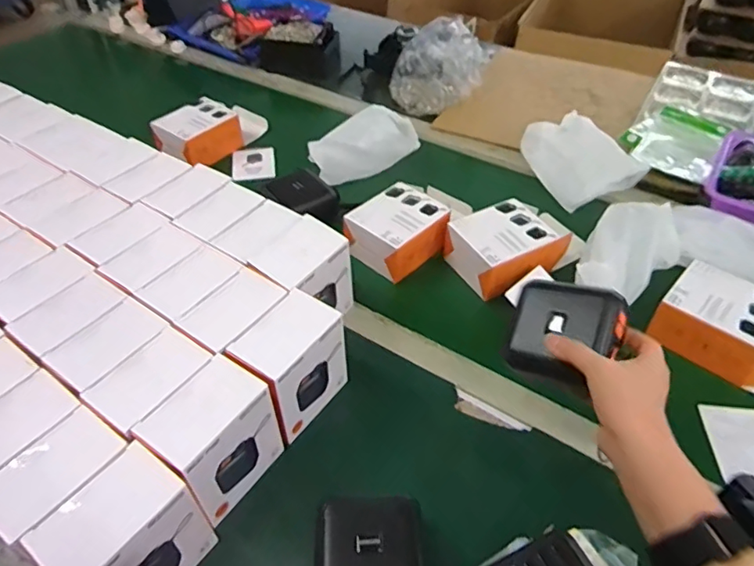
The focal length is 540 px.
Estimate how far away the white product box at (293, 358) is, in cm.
55.1
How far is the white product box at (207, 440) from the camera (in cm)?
48.8
